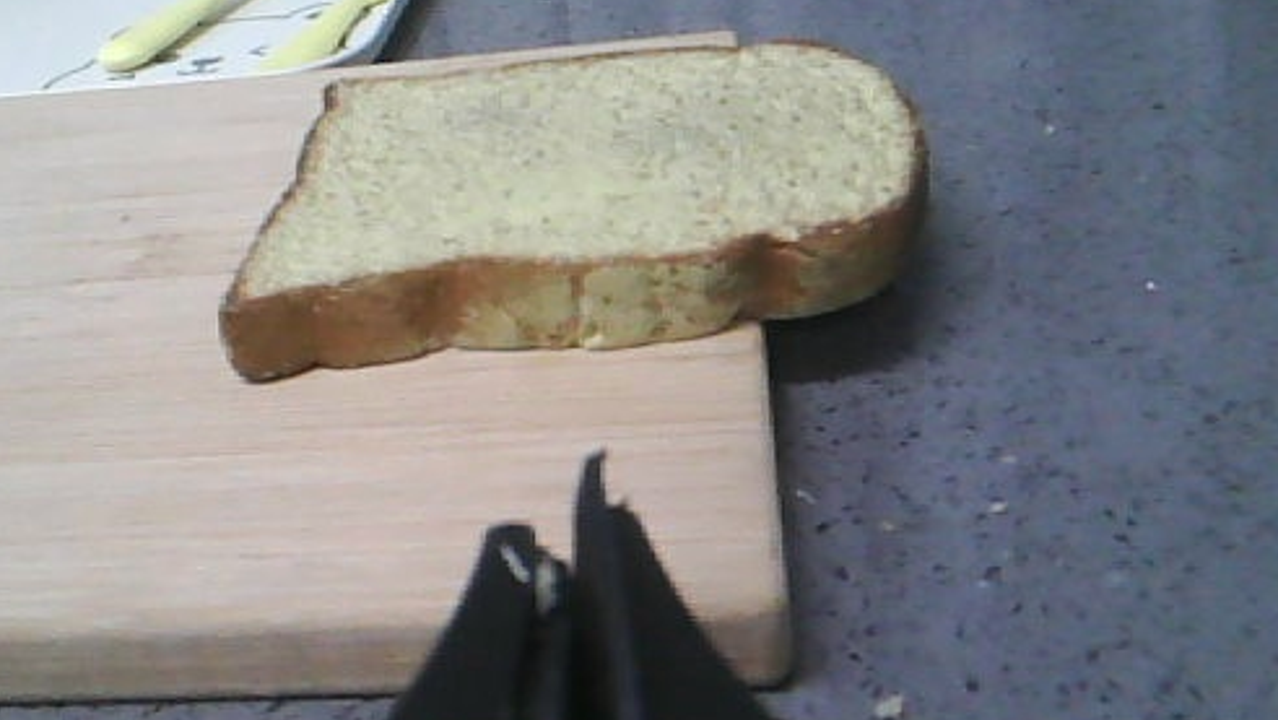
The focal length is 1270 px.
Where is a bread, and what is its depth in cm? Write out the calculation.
Position in the image: (668, 193)
Edges: (260, 232), (924, 173)
Size in pixels = sqrt((924 - 260)^2 + (232 - 173)^2) = 667 px
Physical size ≈ 13.8 cm
Depth = focal length * physical size / size in pixels = 1270 * 13.8 / 667 = 26.3 cm
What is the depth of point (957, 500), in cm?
22.1
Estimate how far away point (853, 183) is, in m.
0.257
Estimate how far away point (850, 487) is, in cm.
22.8
